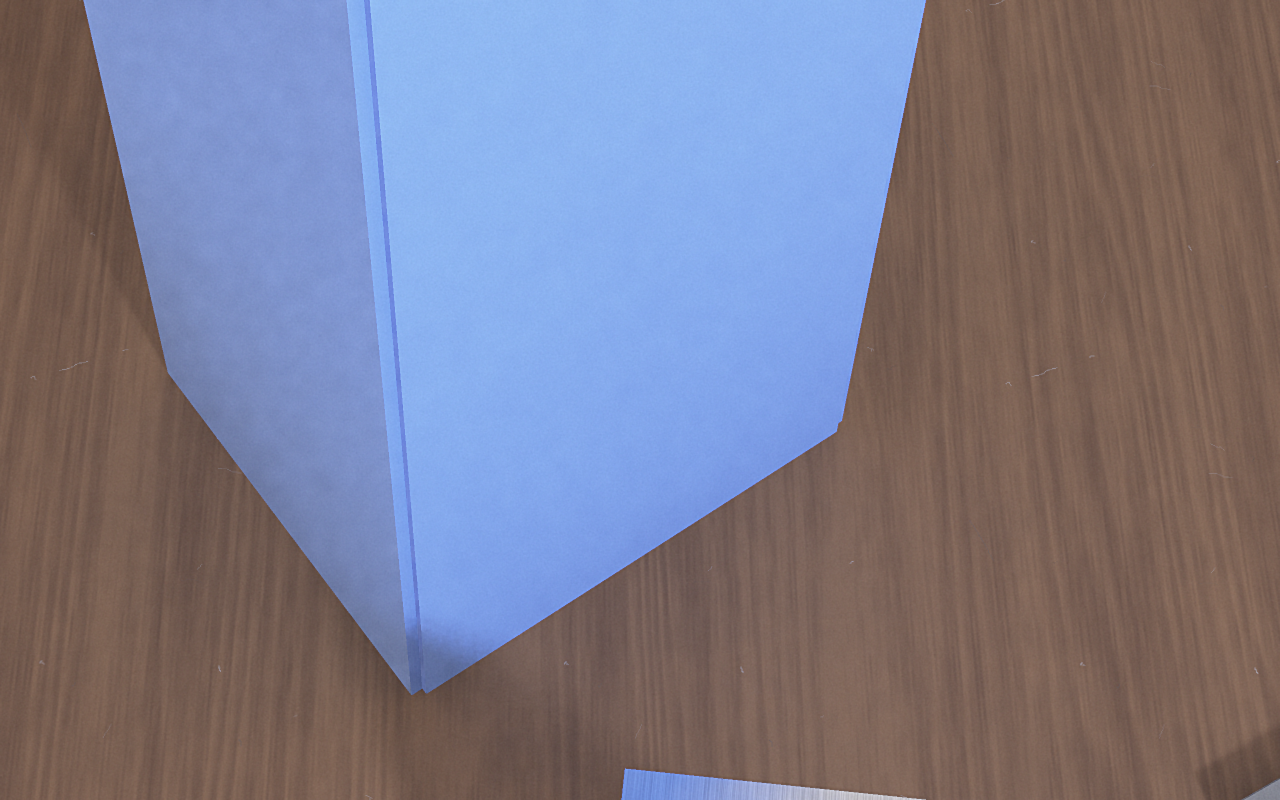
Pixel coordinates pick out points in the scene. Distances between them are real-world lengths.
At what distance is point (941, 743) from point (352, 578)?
0.290 metres

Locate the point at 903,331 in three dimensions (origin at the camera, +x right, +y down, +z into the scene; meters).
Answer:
(0.138, -0.036, 1.337)

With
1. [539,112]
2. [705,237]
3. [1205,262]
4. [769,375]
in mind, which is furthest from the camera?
[1205,262]

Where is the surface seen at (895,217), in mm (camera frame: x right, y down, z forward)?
(138, -98, 1376)

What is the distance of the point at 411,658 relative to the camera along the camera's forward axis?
118.6cm

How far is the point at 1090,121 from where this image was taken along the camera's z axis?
1.415m

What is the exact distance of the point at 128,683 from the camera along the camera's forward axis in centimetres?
121.6

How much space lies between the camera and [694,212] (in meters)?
1.030

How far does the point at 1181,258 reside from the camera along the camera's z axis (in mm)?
1368

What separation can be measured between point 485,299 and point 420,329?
1.18 inches

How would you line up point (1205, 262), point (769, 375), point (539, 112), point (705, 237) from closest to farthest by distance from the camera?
point (539, 112) < point (705, 237) < point (769, 375) < point (1205, 262)

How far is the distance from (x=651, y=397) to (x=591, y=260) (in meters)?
0.141

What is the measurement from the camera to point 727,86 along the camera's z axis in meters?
0.971

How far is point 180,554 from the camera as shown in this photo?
1.253 metres

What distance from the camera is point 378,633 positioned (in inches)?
47.59

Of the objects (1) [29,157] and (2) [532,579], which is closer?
(2) [532,579]

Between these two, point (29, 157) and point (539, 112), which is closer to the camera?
point (539, 112)

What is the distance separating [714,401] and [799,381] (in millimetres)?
63

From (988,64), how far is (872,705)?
1.326 feet

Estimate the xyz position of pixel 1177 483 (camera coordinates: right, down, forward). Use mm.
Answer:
(273, 42, 1295)

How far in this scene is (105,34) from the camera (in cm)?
106.0

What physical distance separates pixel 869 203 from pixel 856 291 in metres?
0.072

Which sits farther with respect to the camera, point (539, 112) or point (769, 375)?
point (769, 375)
